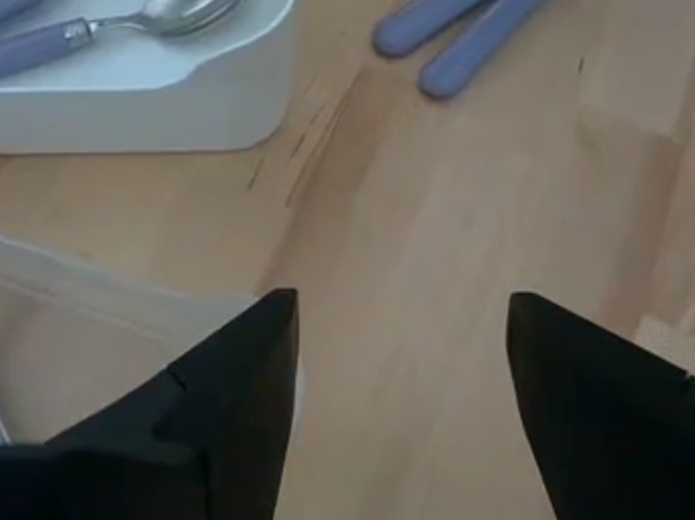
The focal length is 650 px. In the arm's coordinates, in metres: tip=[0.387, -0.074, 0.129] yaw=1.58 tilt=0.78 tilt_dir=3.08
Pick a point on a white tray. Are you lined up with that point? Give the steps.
White tray: pixel (250, 69)
Where the gripper would land if lowered straight down: (357, 423)
Offset right in the image ≈ -0.039 m
Offset up in the image ≈ 0.098 m
Image right, in the arm's axes = (cos(yaw), sin(yaw)) = (cos(1.58), sin(1.58)) = (-0.009, 1.000)
Image up, in the arm's axes = (-sin(yaw), cos(yaw)) = (-1.000, -0.009)
Move = offset right × image right + offset up × image up = -0.039 × (-0.009, 1.000) + 0.098 × (-1.000, -0.009) = (-0.098, -0.040) m
Target = tip + move = (0.387, -0.074) + (-0.098, -0.040) = (0.289, -0.114) m
Length of the move = √((-0.098)² + (-0.040)²) = 0.106 m
Lined up (within 0.02 m)? 0.106 ≥ 0.02, so no
